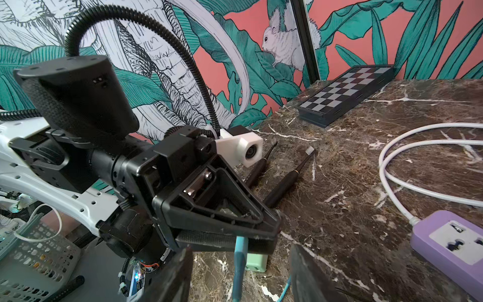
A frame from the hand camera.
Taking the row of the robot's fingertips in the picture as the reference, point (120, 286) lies below it.
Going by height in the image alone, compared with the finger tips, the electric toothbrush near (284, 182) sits higher.
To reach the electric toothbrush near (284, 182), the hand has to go right.
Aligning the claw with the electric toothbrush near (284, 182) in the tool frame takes 9.4 cm to the right and 12.2 cm down.
